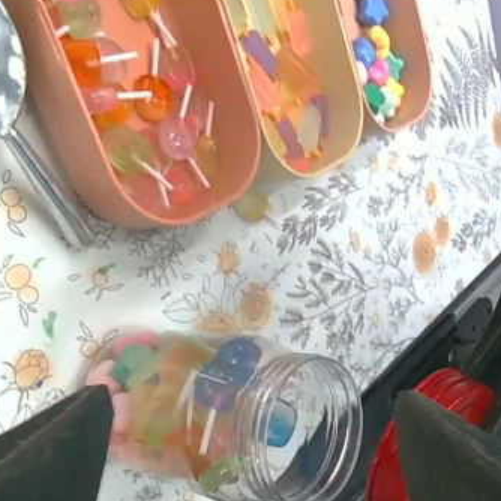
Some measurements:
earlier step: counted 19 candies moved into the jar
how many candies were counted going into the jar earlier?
19 candies
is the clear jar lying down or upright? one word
lying
fingertips—the pink tray at (156,218) distance?
approximately 15.2 centimeters
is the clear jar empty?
no, it has candies in it
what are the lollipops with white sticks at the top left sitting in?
a pinkish-orange container
